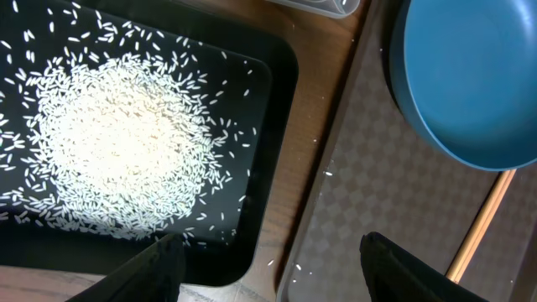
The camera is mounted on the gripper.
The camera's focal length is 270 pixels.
Input: How far are the gripper fingertips from the black tray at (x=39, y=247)?
A) 19.7cm
B) 92.5cm
C) 42.7cm
Output: A
